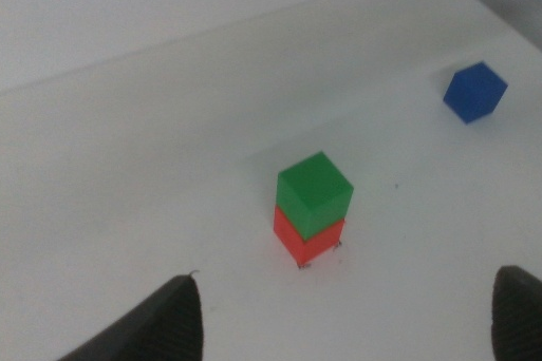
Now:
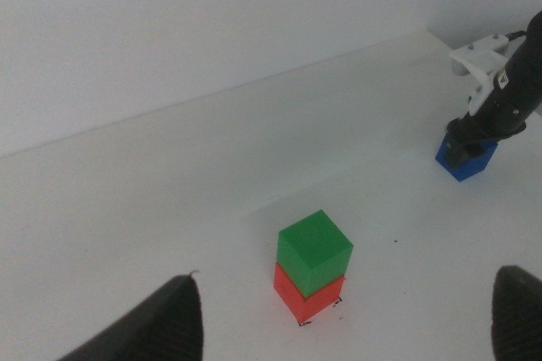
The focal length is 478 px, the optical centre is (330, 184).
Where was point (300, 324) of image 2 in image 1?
[300, 267]
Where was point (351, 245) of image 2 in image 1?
[351, 188]
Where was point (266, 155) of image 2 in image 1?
[266, 96]
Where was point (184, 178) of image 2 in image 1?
[180, 119]
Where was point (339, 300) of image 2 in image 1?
[339, 243]
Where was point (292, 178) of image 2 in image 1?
[292, 120]
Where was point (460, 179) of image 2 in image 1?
[466, 122]
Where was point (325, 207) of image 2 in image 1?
[326, 148]
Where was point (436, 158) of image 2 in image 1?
[444, 100]
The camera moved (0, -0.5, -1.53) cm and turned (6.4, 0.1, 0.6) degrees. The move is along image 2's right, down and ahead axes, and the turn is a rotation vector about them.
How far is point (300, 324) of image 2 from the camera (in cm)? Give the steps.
Same point in image 1: (300, 267)
Lens distortion: small
Corrected for the turn = (300, 267) rotated by (-6.4, -0.1, -0.6) degrees = (300, 324)
Parallax in x = 300 − 300 = 0 px, too small to triangulate
Estimated depth ≈ 49.3 cm
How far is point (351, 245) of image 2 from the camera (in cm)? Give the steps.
Same point in image 1: (351, 188)
Lens distortion: small
Corrected for the turn = (351, 188) rotated by (-6.4, -0.1, -0.6) degrees = (351, 241)
Parallax in y = 241 − 245 = -4 px, too small to triangulate
Estimated depth ≈ 43.8 cm
